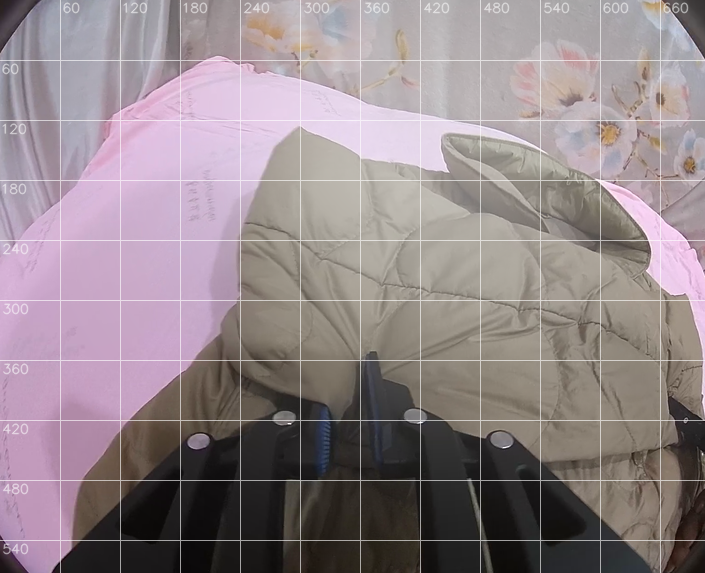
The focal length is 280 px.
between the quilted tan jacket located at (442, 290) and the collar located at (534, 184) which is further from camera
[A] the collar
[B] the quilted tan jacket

[A] the collar

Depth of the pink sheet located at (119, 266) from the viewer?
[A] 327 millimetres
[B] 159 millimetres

[B] 159 millimetres

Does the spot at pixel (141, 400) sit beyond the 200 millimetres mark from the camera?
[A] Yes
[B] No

[B] No

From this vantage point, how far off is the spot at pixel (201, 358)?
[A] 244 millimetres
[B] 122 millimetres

[B] 122 millimetres

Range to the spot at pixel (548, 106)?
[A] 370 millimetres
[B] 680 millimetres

[A] 370 millimetres

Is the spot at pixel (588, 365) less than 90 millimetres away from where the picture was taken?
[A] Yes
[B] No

[B] No

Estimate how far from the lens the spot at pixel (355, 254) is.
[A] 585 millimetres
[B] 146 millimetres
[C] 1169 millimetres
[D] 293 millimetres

[B] 146 millimetres

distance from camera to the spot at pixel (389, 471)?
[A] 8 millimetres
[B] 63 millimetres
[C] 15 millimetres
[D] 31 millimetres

[B] 63 millimetres

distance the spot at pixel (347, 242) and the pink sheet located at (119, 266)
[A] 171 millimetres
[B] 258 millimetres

[A] 171 millimetres

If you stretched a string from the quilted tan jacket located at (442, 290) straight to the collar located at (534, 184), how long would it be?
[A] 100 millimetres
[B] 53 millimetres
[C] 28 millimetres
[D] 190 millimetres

[D] 190 millimetres

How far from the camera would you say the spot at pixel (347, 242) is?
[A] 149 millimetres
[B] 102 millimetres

[A] 149 millimetres

